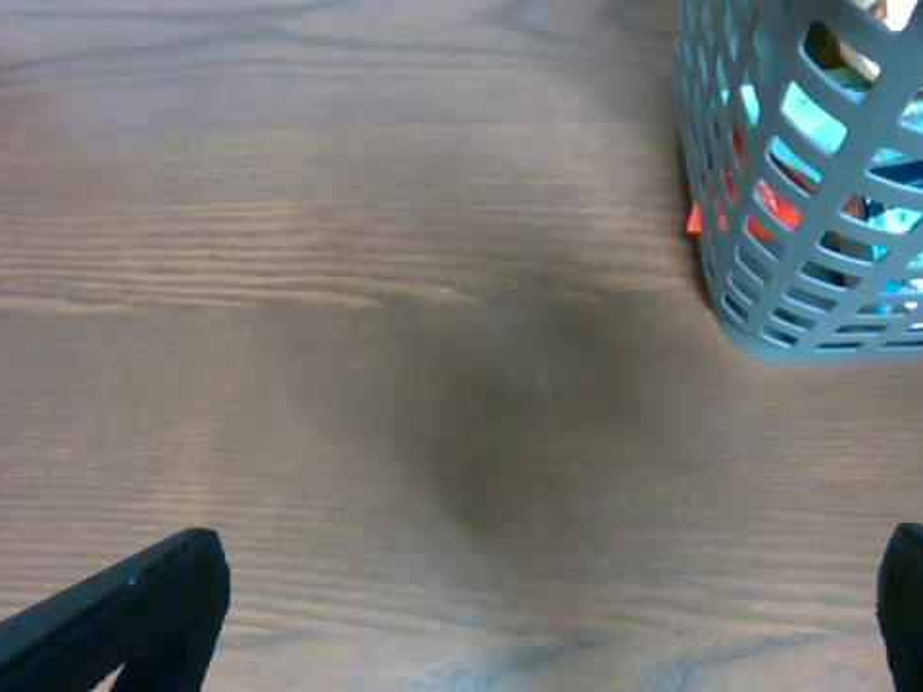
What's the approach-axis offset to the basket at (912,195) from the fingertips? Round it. Approx. 0.11 m.
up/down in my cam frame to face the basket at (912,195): Up.
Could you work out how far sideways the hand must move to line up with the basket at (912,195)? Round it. 0.12 m right.
